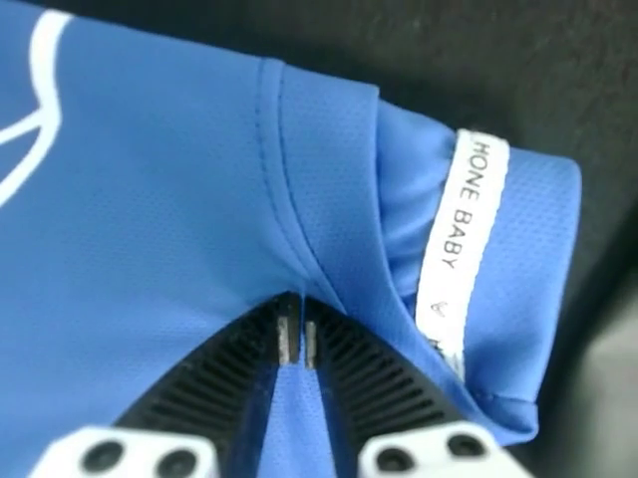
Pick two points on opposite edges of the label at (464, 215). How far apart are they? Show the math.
Actual size ≈ 5.6 cm
Edge pixels: (438, 348), (481, 133)
Size in pixels = √((481 - 438)² + (348 - 133)²) = 219 px
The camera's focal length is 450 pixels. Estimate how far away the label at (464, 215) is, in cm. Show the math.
Distance from the camera = focal length × actual size / size in pixels = 450 × 5.6 / 219 = 11.5 cm
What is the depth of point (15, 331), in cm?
12.6
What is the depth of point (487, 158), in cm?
11.3
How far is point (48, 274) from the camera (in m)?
0.123
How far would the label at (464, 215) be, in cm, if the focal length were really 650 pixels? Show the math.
Distance from the camera = focal length × actual size / size in pixels = 650 × 5.6 / 219 = 16.6 cm
